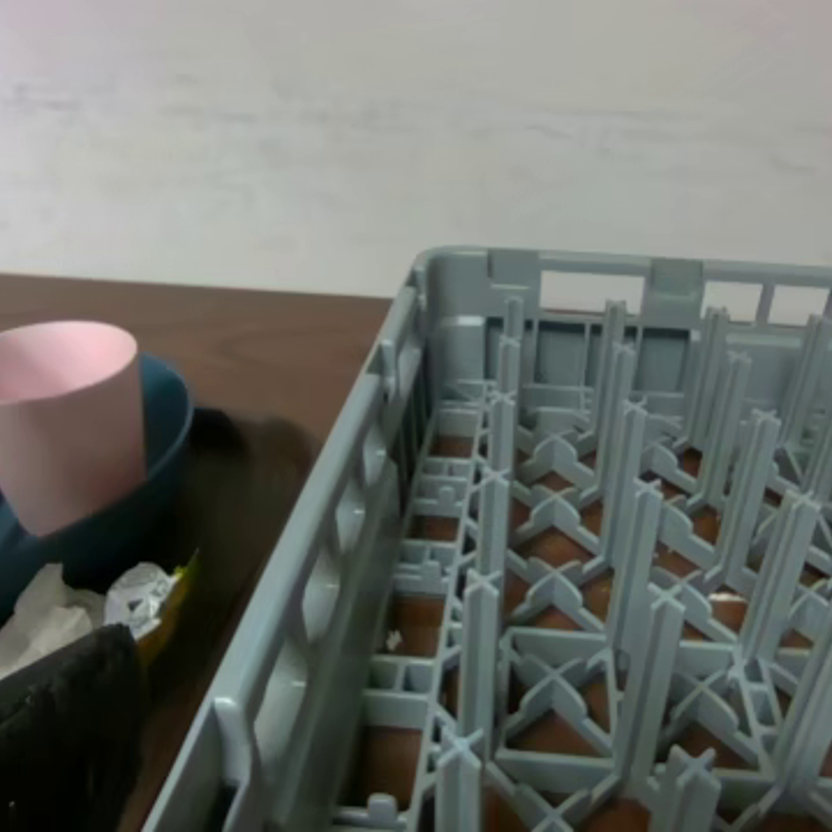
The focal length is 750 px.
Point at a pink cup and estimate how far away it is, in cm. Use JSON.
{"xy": [61, 465], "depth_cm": 31.0}
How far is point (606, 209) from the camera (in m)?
0.553
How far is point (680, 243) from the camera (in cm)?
55.9
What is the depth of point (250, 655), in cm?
17.7
